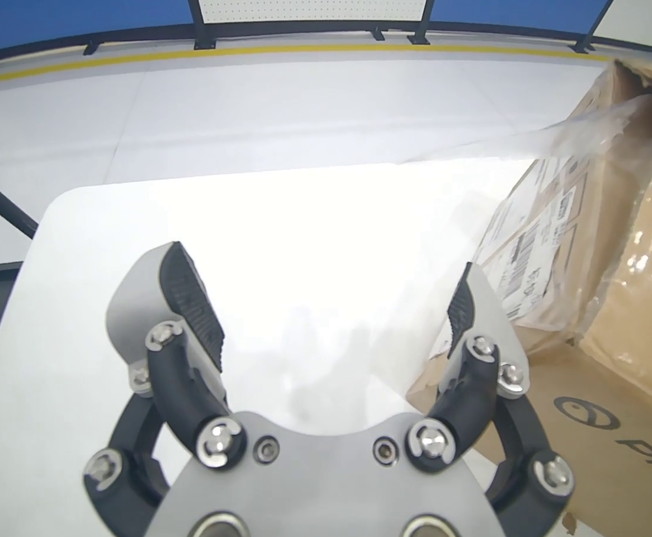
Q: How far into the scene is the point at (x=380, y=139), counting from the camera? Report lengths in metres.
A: Roughly 1.353m from the viewpoint.
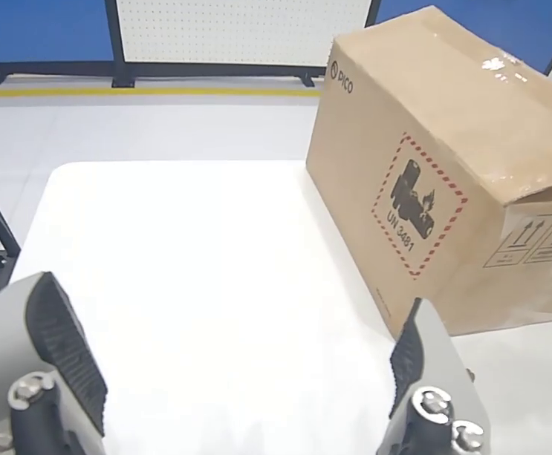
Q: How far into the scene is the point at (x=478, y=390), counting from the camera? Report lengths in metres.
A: Roughly 0.308m from the viewpoint.
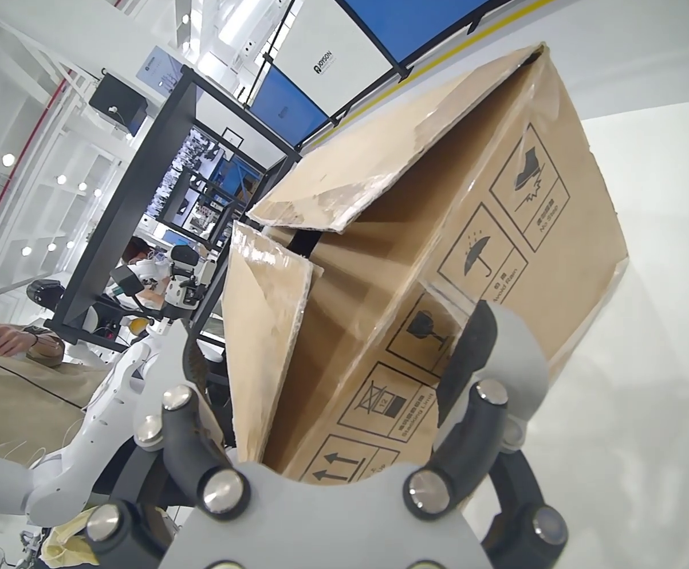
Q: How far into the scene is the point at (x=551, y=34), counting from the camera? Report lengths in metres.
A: Roughly 1.322m from the viewpoint.
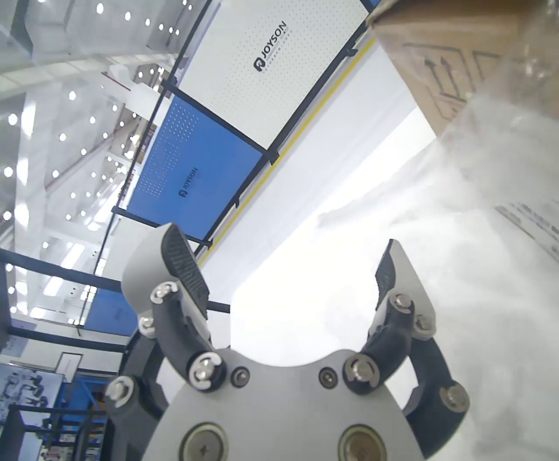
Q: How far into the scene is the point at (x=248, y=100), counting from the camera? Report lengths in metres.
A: Roughly 1.877m from the viewpoint.
